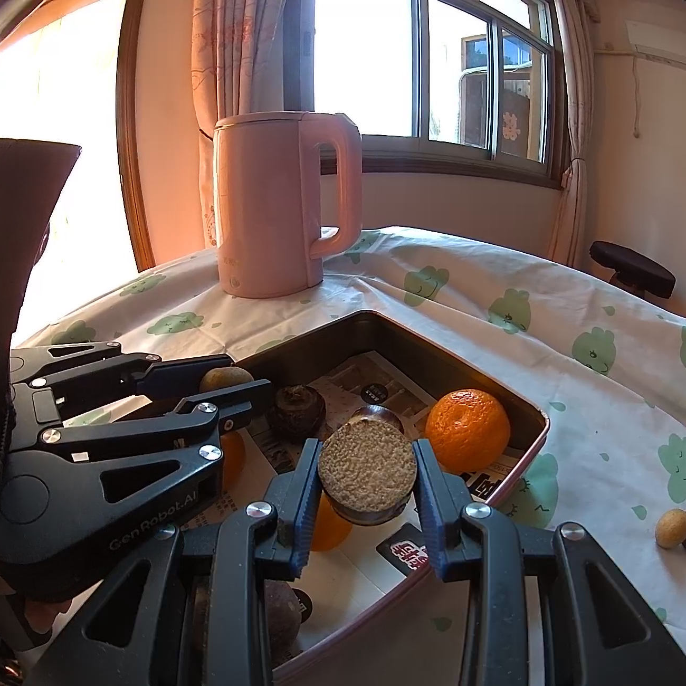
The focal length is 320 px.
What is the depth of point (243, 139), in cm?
25.6
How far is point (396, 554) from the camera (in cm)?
13.3
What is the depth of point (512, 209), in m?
1.528
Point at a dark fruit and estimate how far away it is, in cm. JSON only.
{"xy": [297, 410], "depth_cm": 18.4}
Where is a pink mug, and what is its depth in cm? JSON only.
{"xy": [274, 246], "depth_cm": 33.1}
